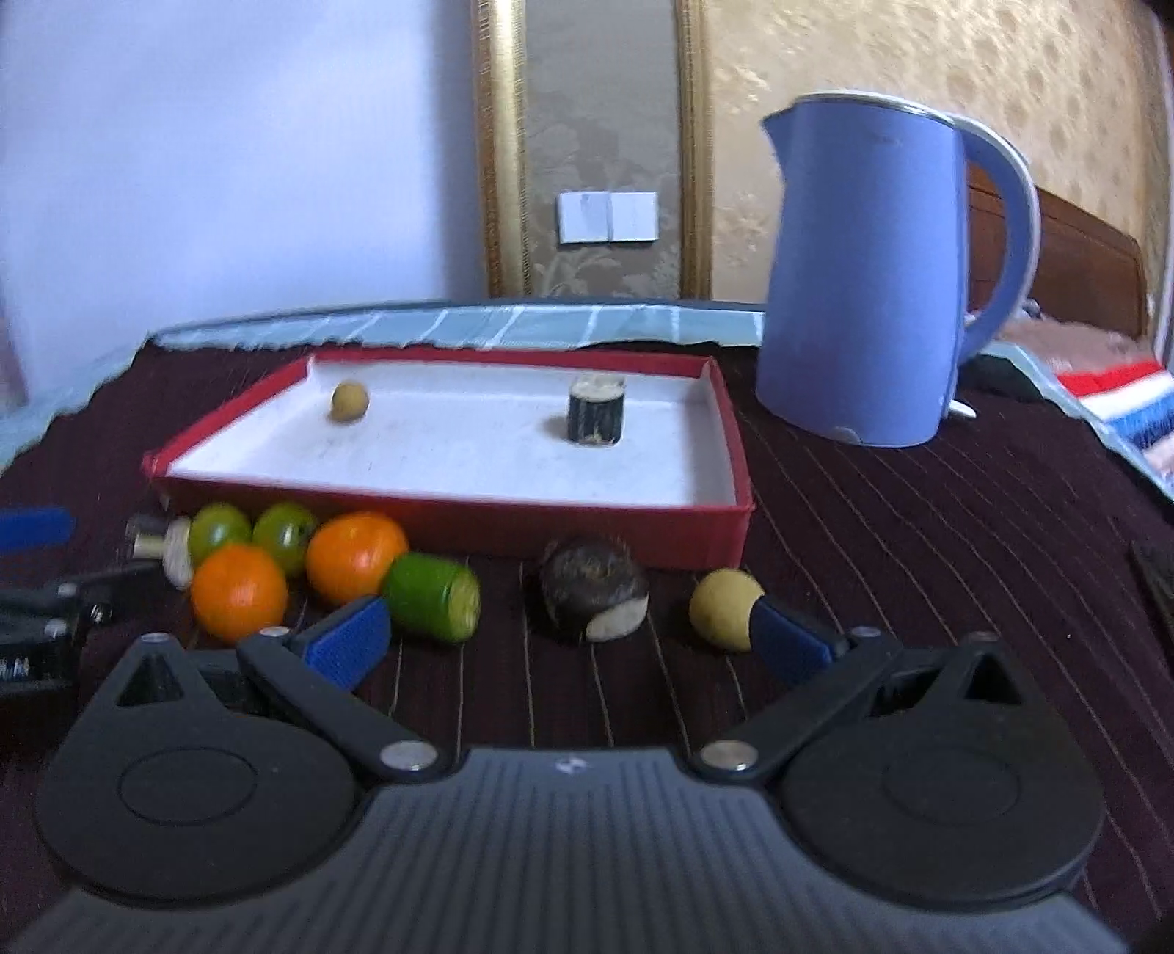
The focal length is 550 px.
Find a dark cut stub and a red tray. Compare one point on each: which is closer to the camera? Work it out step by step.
Dark cut stub: pixel (596, 412), depth ≈ 31.2 cm
Red tray: pixel (455, 518), depth ≈ 22.5 cm
Comparison: 22.5 < 31.2
Closer to the camera: red tray
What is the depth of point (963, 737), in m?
0.050
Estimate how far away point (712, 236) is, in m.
0.982
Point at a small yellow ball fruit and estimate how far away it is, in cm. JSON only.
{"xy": [348, 402], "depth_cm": 35.7}
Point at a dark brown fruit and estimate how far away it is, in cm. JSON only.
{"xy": [594, 588], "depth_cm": 19.3}
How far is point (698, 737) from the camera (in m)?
0.157
